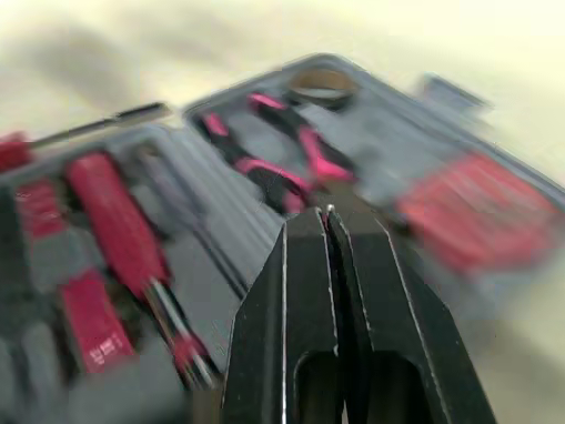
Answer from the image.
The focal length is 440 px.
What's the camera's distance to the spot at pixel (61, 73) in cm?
34.3 cm from the camera.

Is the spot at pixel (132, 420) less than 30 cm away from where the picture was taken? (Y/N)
Y

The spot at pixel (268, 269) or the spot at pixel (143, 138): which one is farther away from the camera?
The farther one is the spot at pixel (143, 138).

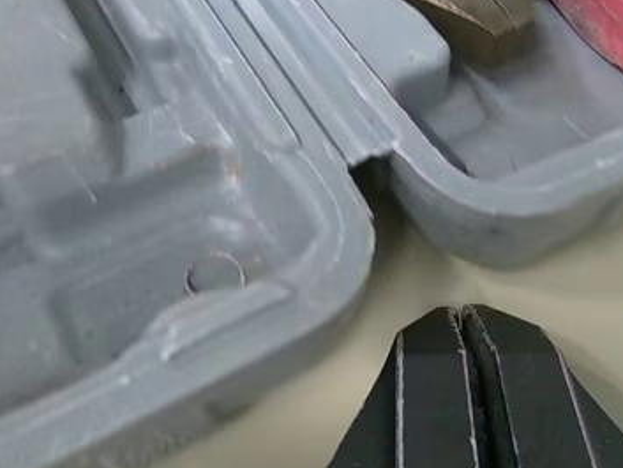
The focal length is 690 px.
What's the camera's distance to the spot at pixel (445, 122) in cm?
11.1 cm from the camera.

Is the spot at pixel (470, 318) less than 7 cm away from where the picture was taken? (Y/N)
N

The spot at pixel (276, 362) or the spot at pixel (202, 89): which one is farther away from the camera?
The farther one is the spot at pixel (202, 89).

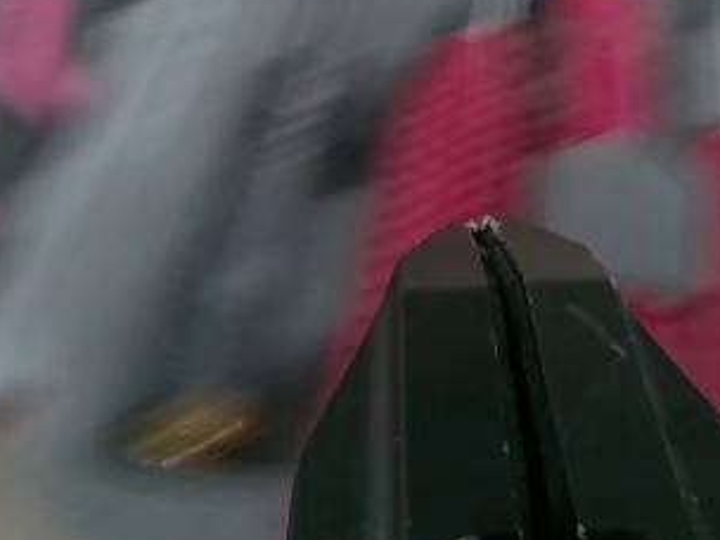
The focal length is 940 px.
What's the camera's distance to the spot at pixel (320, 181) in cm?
14.9 cm from the camera.

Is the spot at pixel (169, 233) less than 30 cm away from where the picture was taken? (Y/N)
Y

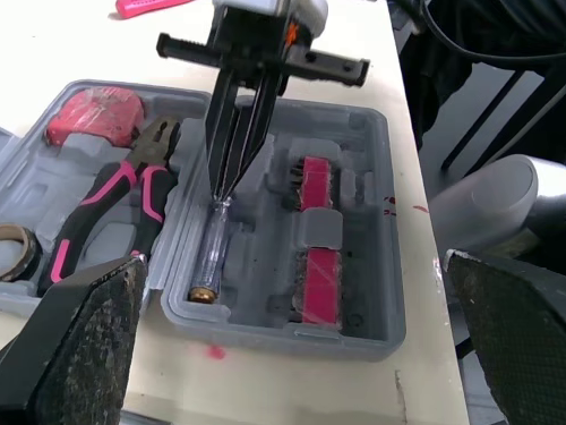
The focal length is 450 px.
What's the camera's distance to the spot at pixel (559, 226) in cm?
38.0 cm from the camera.

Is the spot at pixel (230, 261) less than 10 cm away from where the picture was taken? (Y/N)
N

